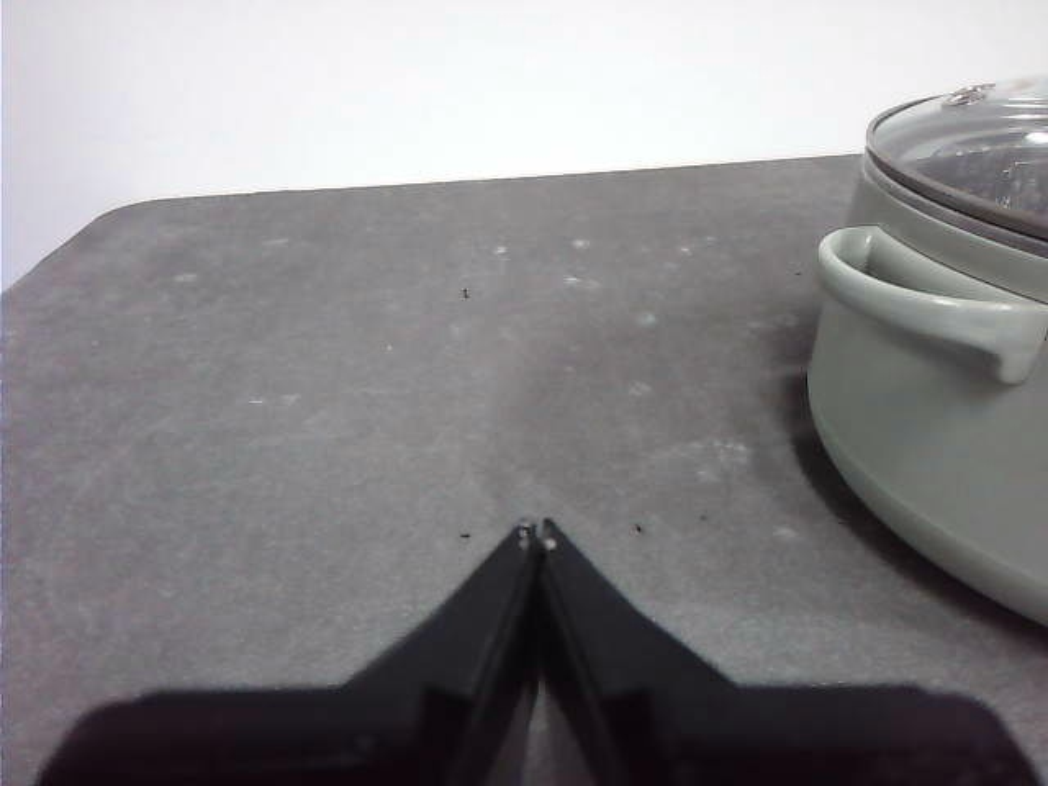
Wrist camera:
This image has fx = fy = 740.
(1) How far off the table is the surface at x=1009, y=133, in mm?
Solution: 130 mm
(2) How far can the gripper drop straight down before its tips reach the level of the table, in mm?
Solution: 122 mm
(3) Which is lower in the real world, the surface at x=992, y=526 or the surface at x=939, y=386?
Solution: The surface at x=992, y=526
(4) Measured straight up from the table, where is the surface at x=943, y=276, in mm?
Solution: 120 mm
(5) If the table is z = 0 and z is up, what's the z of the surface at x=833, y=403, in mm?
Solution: 49 mm
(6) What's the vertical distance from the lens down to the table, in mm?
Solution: 215 mm
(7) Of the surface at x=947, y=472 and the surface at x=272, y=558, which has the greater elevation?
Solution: The surface at x=947, y=472
